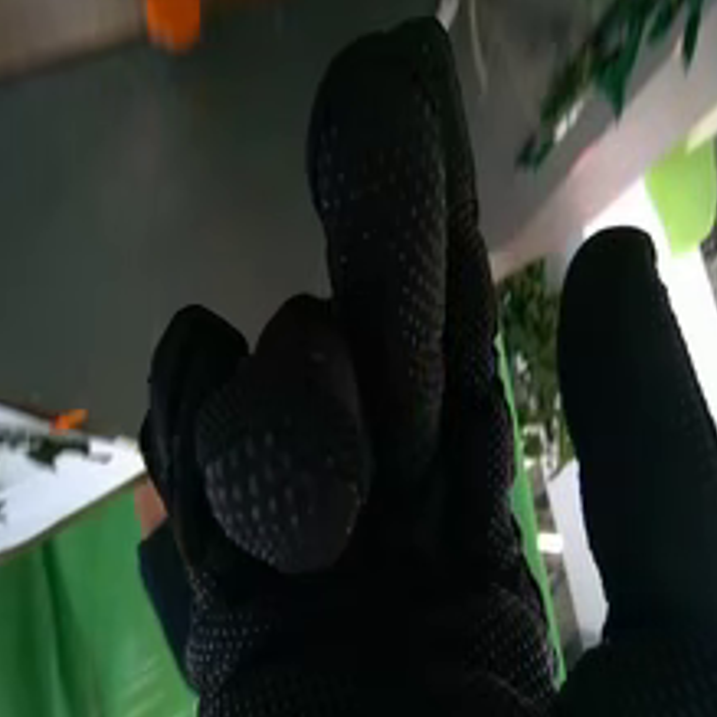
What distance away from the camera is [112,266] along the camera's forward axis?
0.496ft

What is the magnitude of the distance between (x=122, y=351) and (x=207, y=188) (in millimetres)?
96

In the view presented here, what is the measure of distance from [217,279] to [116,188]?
71 mm

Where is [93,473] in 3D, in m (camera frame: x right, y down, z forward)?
(-0.236, 0.057, 0.328)

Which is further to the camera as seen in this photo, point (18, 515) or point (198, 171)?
point (18, 515)

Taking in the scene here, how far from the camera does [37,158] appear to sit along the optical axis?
106mm

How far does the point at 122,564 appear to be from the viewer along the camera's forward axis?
4.222 ft

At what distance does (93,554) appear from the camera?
4.156 ft

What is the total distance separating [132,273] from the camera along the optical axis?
160 millimetres

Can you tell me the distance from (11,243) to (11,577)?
146.0cm

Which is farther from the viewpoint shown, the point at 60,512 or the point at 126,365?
the point at 60,512

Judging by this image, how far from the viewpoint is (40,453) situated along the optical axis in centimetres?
24.6

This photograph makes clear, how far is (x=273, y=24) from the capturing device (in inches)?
4.36

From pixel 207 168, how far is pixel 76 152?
0.130 ft

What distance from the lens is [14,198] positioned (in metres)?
0.112

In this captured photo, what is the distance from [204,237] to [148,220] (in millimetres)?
26

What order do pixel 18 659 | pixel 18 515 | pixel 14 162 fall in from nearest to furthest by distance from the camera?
pixel 14 162 < pixel 18 515 < pixel 18 659

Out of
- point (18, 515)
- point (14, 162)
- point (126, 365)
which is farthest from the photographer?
point (18, 515)

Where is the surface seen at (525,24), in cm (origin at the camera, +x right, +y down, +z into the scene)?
(7.4, -8.4, 16.3)

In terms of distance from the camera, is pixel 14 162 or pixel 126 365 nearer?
pixel 14 162

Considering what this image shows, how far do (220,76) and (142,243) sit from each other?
0.201 feet

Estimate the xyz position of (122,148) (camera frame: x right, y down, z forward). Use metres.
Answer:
(-0.075, -0.037, 0.116)

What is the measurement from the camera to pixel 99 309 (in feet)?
0.545
